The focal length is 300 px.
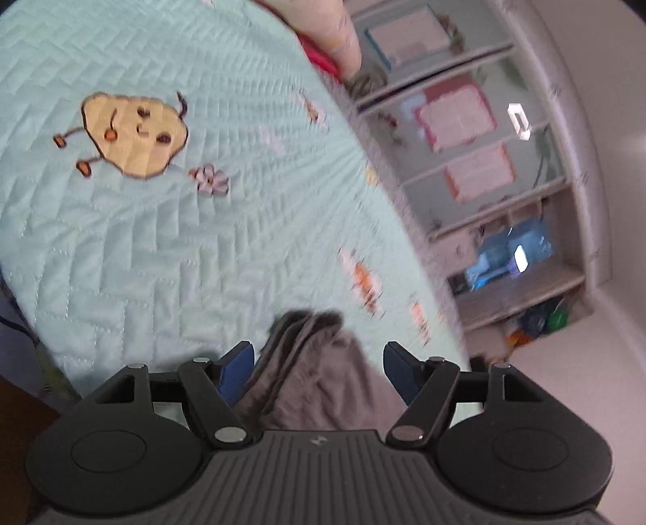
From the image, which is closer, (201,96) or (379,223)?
(201,96)

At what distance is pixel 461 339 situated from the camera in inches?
61.68

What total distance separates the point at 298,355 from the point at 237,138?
8.62 inches

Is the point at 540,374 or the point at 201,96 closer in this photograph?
the point at 201,96

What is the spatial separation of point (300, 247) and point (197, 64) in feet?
0.788

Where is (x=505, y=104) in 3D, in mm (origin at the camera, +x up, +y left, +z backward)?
(1455, -1621, -1859)

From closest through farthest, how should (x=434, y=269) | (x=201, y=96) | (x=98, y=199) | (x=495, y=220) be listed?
(x=98, y=199)
(x=201, y=96)
(x=434, y=269)
(x=495, y=220)

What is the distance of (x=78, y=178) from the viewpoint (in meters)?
0.115

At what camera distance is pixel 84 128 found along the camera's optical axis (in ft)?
0.396

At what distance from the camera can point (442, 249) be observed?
2.651 metres

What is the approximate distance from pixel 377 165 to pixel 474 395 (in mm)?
1228

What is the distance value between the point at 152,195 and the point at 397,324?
0.469 meters

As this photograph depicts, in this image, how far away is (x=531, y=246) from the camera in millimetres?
2887

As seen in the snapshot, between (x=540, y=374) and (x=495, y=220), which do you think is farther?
(x=495, y=220)

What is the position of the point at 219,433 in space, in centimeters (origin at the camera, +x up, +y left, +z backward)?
(-3.8, 2.3, -6.2)

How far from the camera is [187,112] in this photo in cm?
21.3

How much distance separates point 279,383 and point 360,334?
0.209 meters

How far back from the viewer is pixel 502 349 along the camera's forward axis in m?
2.615

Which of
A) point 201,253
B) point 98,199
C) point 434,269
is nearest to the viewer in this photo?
point 98,199

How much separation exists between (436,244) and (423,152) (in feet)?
2.850

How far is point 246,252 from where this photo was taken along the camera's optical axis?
0.226 meters

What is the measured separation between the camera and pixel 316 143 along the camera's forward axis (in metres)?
0.504

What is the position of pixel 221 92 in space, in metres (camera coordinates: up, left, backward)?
(0.204, 0.106, -0.277)
